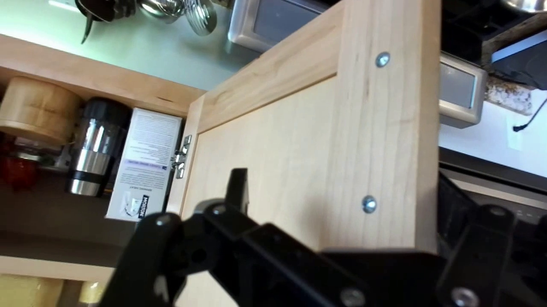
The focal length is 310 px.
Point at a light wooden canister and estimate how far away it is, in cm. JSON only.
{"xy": [39, 108], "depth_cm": 42.0}
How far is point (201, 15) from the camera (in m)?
0.667
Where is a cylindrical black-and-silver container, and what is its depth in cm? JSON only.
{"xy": [101, 132], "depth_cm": 45.2}
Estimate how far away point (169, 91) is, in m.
0.453
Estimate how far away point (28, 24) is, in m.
0.680
